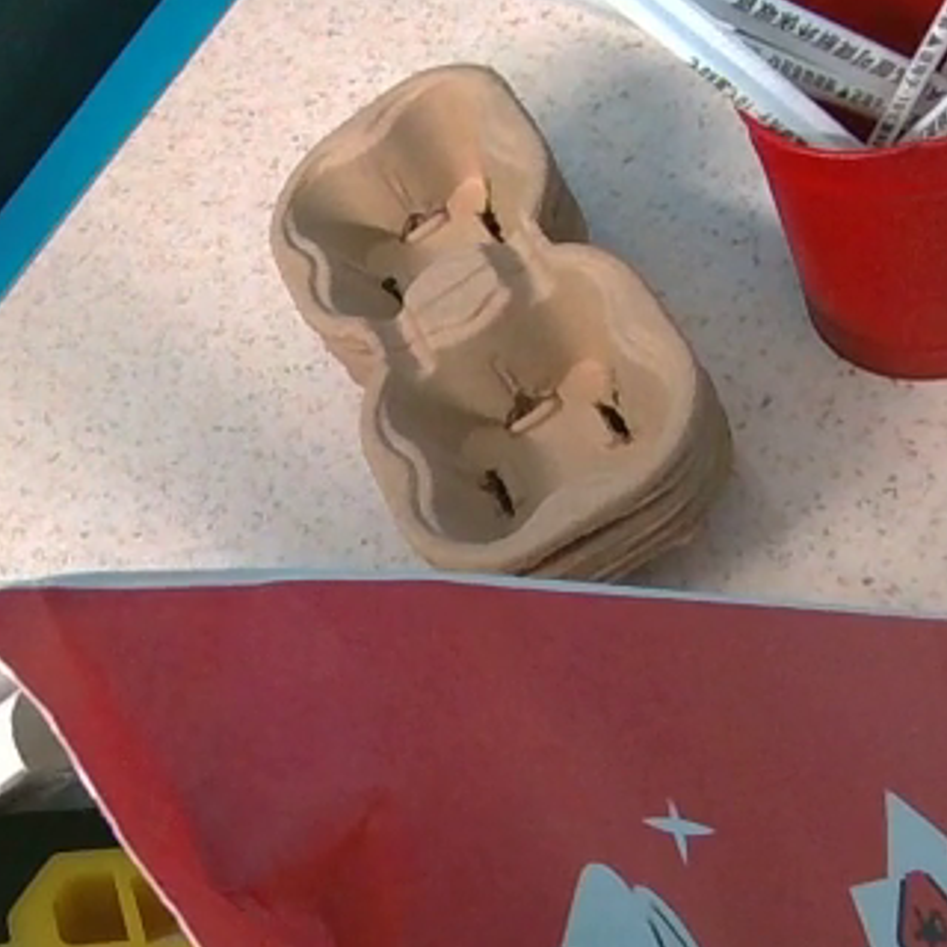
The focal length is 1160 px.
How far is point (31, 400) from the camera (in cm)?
64.1
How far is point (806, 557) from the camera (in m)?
0.394
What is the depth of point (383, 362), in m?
0.406
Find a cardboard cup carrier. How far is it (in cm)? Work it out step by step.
Position in the image: (495, 332)
Opposite edges: (360, 427), (622, 261)
Size in the image = √((622 - 360)² + (427 - 261)²) = 310 px
True size ≈ 10.1 cm
Depth = focal length · true size / size in the image = 1160 · 10.1 / 310 = 37.8 cm
